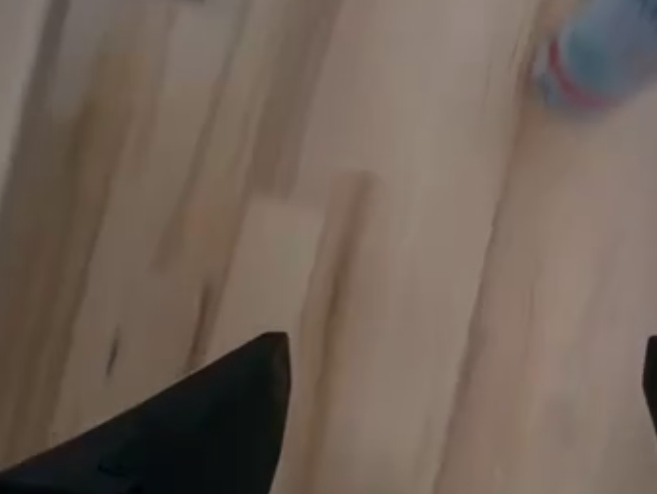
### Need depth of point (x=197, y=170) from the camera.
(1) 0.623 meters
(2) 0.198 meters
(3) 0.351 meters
3

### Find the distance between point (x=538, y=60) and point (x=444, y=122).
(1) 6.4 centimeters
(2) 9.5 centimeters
1

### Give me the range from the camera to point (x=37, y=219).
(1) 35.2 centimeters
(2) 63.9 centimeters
1

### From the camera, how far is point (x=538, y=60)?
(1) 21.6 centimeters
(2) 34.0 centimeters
2

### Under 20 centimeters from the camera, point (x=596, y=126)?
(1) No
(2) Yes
1

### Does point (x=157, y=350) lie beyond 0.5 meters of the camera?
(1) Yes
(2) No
2

